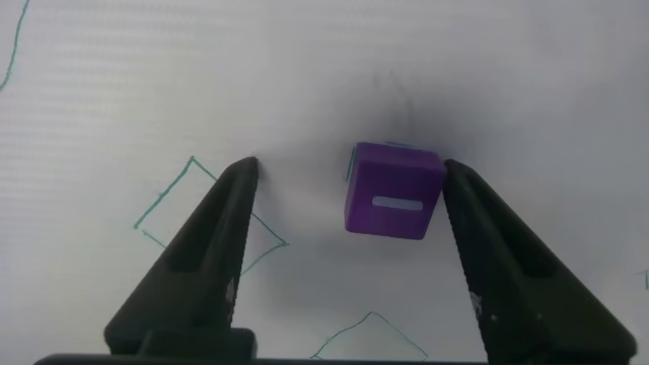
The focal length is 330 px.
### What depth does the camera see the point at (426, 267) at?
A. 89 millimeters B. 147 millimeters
B

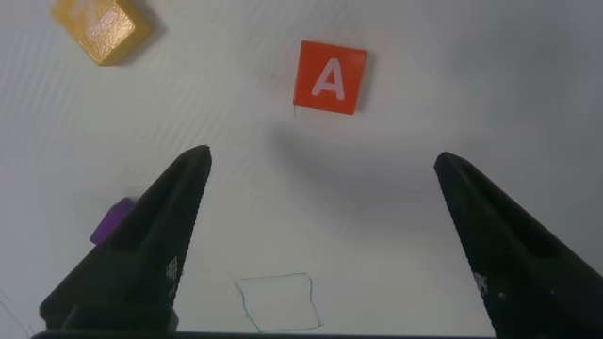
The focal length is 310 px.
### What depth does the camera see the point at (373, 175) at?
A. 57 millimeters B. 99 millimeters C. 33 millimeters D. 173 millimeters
D

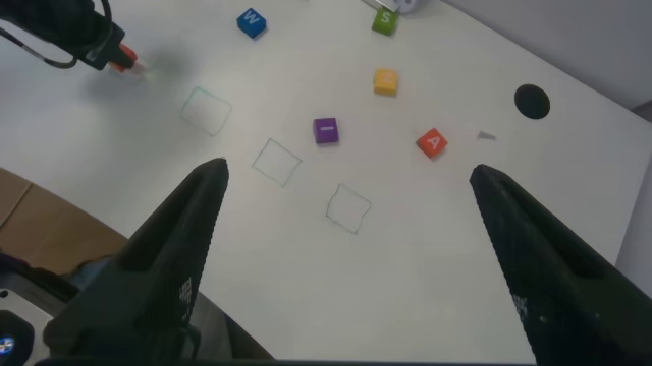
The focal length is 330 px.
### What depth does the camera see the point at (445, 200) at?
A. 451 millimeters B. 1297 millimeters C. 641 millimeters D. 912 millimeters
A

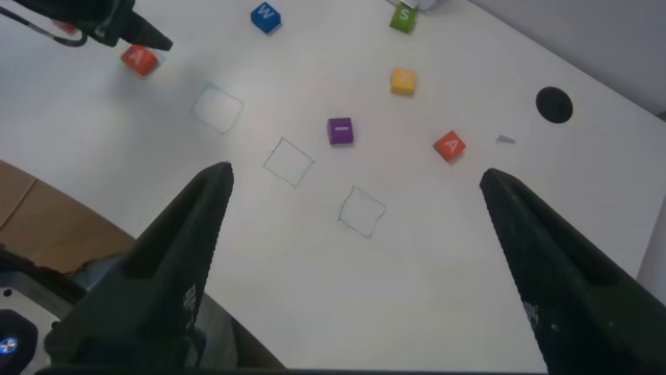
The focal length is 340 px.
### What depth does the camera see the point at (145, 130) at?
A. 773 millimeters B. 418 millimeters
B

